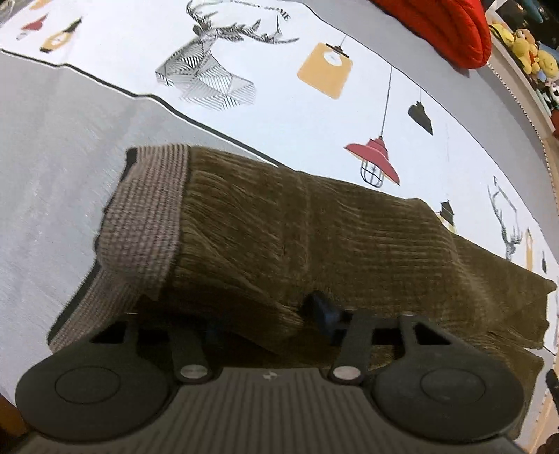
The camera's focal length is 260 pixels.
The distance between the lens and the spot at pixel (104, 331) is 3 inches.
Straight-line distance, the spot at pixel (106, 68) to the spot at pixel (240, 82): 6 inches.
The photo places the spot at pixel (447, 123) at a depth of 14 inches.
Along the camera's viewing axis, the spot at pixel (240, 82) is 10 inches out.
Looking at the spot at pixel (376, 401) and the spot at pixel (303, 114), the camera sits closer to the spot at pixel (376, 401).
The photo places the spot at pixel (106, 68) at a depth of 8 inches.
Seen from the camera, the spot at pixel (311, 110) lies at a depth of 10 inches.
